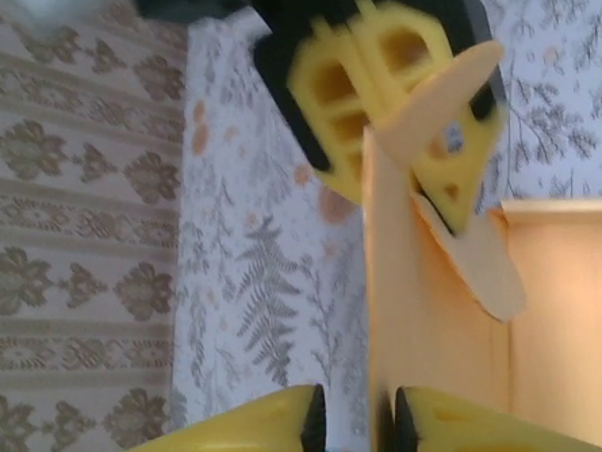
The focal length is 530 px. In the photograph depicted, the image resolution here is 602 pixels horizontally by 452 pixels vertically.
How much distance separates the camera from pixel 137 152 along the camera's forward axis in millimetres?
668

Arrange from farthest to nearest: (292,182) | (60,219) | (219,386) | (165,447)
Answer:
(60,219) → (219,386) → (292,182) → (165,447)

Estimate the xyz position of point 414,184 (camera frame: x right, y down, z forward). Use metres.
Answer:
(0.029, -0.011, 0.134)

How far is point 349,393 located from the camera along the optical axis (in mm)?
386

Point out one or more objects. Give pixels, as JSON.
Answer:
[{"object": "wall", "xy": [440, 355]}]

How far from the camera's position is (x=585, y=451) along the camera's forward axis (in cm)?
6.3

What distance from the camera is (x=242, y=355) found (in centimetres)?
49.9

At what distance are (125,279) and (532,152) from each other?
0.477 meters

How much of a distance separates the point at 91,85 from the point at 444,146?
2.000 feet

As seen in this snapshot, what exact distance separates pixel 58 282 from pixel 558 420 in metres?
0.508

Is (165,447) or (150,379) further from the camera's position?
(150,379)

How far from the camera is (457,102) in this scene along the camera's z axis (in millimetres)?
119

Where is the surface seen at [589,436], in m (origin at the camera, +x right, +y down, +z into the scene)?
(0.129, 0.095, 0.225)

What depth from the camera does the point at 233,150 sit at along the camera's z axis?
0.575 metres

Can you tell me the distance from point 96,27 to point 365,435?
22.73 inches

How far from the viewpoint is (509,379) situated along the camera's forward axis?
242mm

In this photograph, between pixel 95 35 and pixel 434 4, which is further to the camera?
pixel 95 35

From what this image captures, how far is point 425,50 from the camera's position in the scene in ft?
0.389
